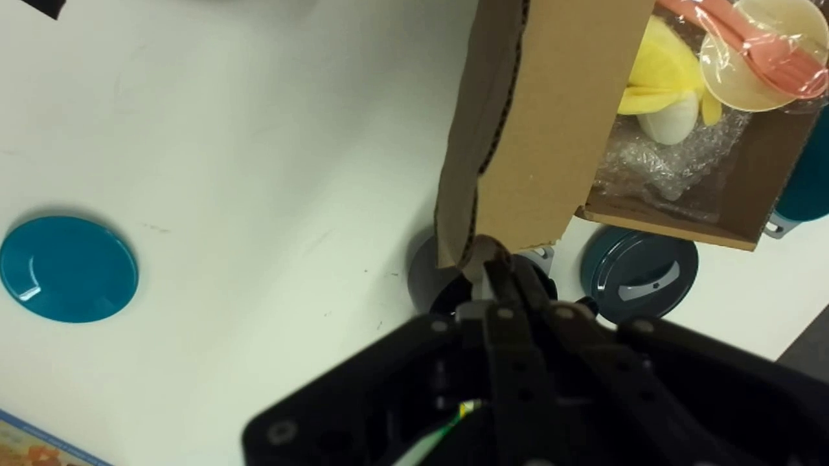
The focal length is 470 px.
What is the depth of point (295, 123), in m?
0.390
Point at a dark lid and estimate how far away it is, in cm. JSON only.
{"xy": [637, 275], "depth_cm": 46.5}
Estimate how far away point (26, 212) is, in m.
0.379
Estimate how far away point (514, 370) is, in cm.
9.6
